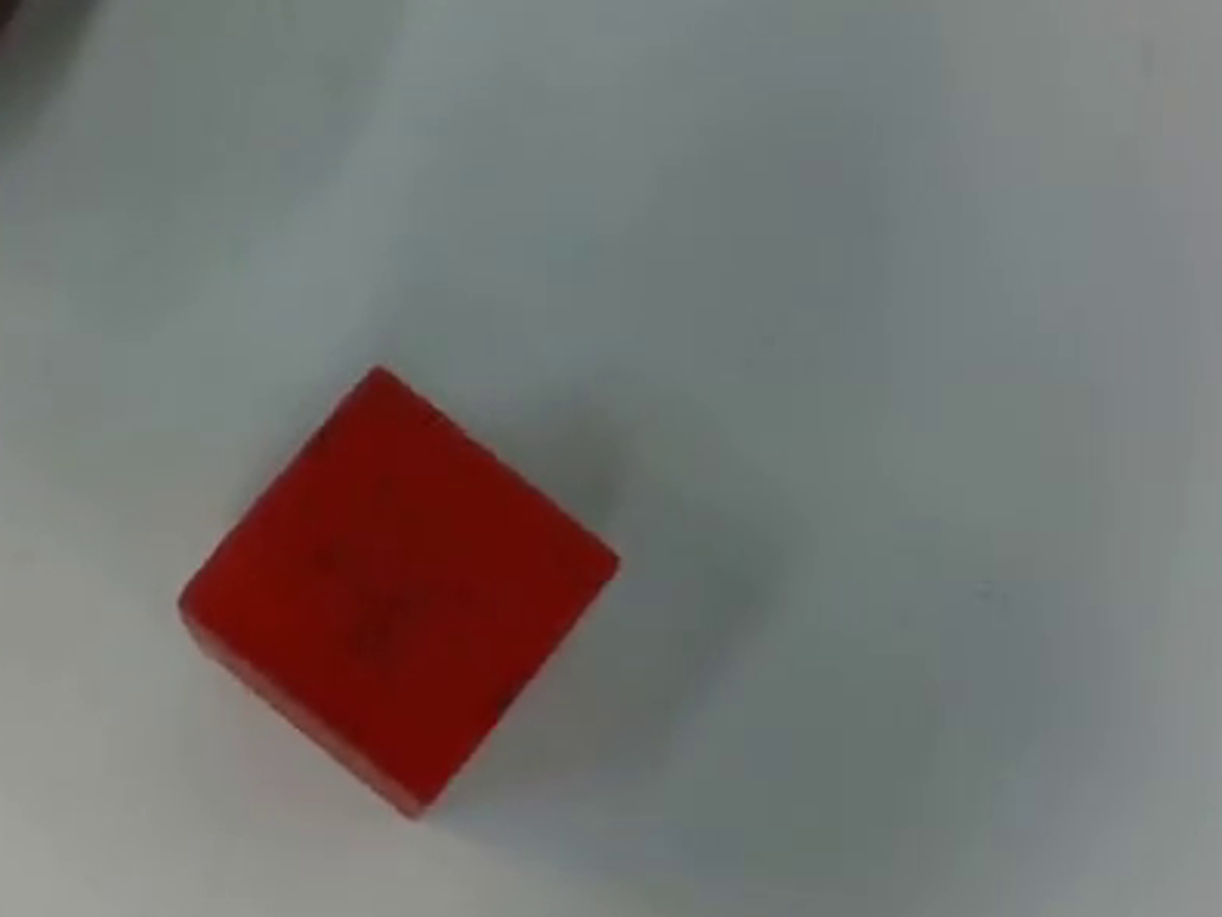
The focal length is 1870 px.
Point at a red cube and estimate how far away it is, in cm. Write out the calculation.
Position in the image: (396, 585)
Endpoints: (290, 719), (498, 458)
Span in the image = sqrt((498 - 290)^2 + (719 - 458)^2) = 334 px
Physical span: about 5.1 cm
Depth = focal length * physical span / span in the image = 1870 * 5.1 / 334 = 28.6 cm
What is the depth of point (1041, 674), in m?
0.342
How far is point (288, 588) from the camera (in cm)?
28.4
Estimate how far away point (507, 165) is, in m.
0.351
